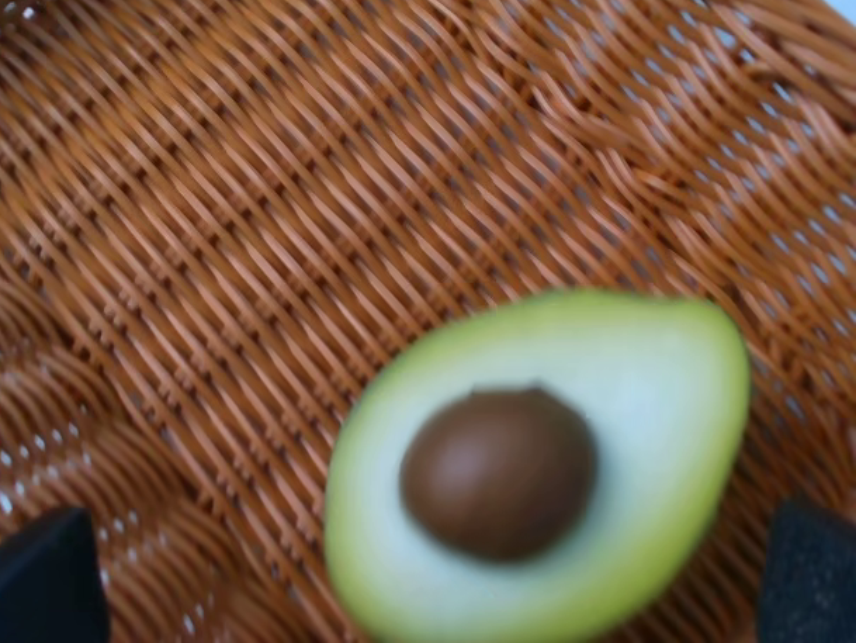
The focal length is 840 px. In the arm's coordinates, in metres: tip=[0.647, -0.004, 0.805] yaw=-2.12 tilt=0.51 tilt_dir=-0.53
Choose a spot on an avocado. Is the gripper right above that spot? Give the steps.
Avocado: pixel (547, 460)
Going straight down, the gripper lands at: (432, 502)
Error right in the picture ≈ 0.021 m
Error up in the picture ≈ 0.007 m
Picture right, in the arm's axes = (cos(yaw), sin(yaw)) = (cos(-2.12), sin(-2.12)) = (-0.522, -0.853)
Picture up, in the arm's axes = (-sin(yaw), cos(yaw)) = (0.853, -0.522)
Move = error right * picture right + error up * picture up = 0.021 * (-0.522, -0.853) + 0.007 * (0.853, -0.522) = (-0.005, -0.022) m
Goal = tip + move = (0.647, -0.004) + (-0.005, -0.022) = (0.642, -0.026) m
Distance to move = sqrt((-0.005)^2 + (-0.022)^2) = 0.023 m
Lined up (within 0.02 m)? 0.023 >= 0.02, so no
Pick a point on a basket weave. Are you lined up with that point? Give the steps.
Basket weave: pixel (239, 179)
Going straight down, the gripper lands at: (432, 502)
Error right in the picture ≈ -0.047 m
Error up in the picture ≈ 0.075 m
Picture right, in the arm's axes = (cos(yaw), sin(yaw)) = (cos(-2.12), sin(-2.12)) = (-0.522, -0.853)
Picture up, in the arm's axes = (-sin(yaw), cos(yaw)) = (0.853, -0.522)
Move = error right * picture right + error up * picture up = -0.047 * (-0.522, -0.853) + 0.075 * (0.853, -0.522) = (0.089, 0.001) m
Goal = tip + move = (0.647, -0.004) + (0.089, 0.001) = (0.736, -0.003) m
Distance to move = sqrt(0.089^2 + 0.001^2) = 0.089 m
Lined up (within 0.02 m)? 0.089 >= 0.02, so no
